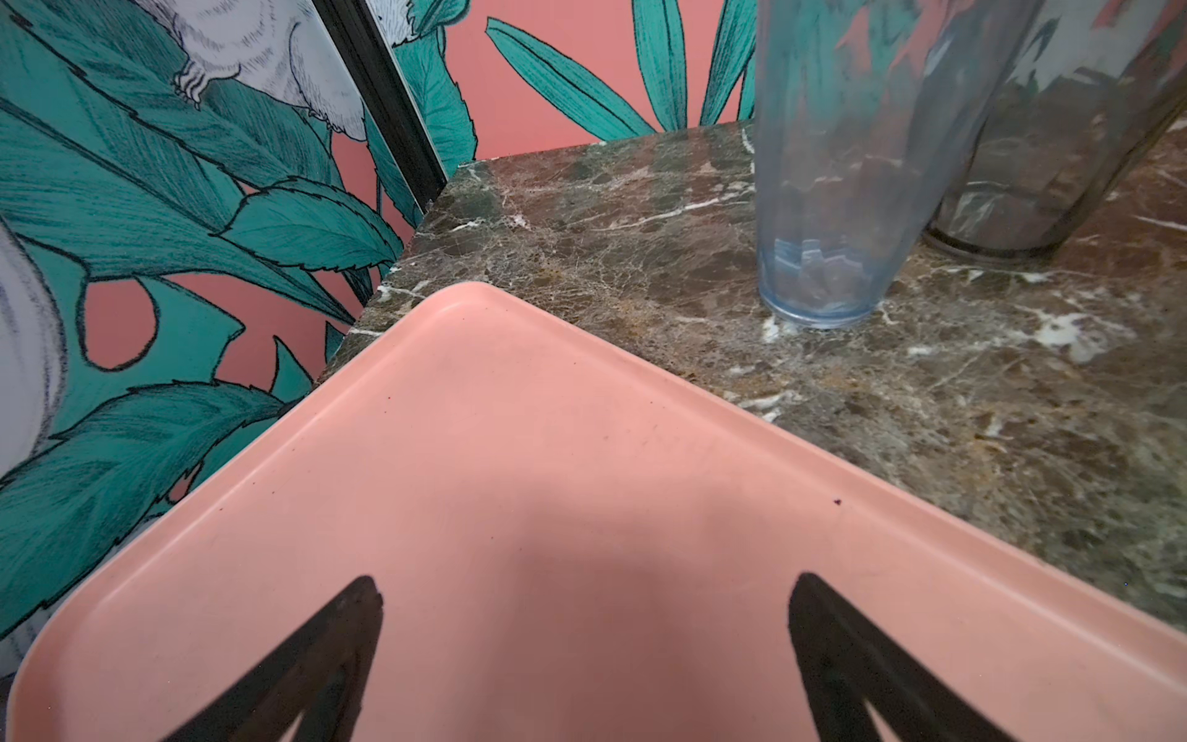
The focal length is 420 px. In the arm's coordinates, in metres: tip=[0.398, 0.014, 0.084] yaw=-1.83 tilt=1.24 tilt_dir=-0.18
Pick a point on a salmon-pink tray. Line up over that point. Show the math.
Salmon-pink tray: pixel (583, 527)
Where the gripper would land: (621, 665)
Error right in the picture ≈ -0.012 m
Error up in the picture ≈ 0.046 m
Picture right, in the arm's axes = (cos(yaw), sin(yaw)) = (cos(-1.83), sin(-1.83)) = (-0.256, -0.967)
Picture up, in the arm's axes = (-sin(yaw), cos(yaw)) = (0.967, -0.256)
Move = error right × picture right + error up × picture up = -0.012 × (-0.256, -0.967) + 0.046 × (0.967, -0.256) = (0.048, 0.000) m
Target = tip + move = (0.398, 0.014) + (0.048, 0.000) = (0.446, 0.014) m
Distance to move = √(0.048² + 0.000²) = 0.048 m
Lined up before the move (within 0.02 m)? 0.048 ≥ 0.02, so no
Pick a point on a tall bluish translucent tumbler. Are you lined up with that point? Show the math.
Tall bluish translucent tumbler: pixel (880, 75)
Where the gripper would land: (621, 665)
Error right in the picture ≈ 0.104 m
Error up in the picture ≈ 0.114 m
Picture right, in the arm's axes = (cos(yaw), sin(yaw)) = (cos(-1.83), sin(-1.83)) = (-0.256, -0.967)
Picture up, in the arm's axes = (-sin(yaw), cos(yaw)) = (0.967, -0.256)
Move = error right × picture right + error up × picture up = 0.104 × (-0.256, -0.967) + 0.114 × (0.967, -0.256) = (0.084, -0.130) m
Target = tip + move = (0.398, 0.014) + (0.084, -0.130) = (0.482, -0.116) m
Distance to move = √(0.084² + (-0.130)²) = 0.155 m
Lined up (within 0.02 m)? 0.155 ≥ 0.02, so no
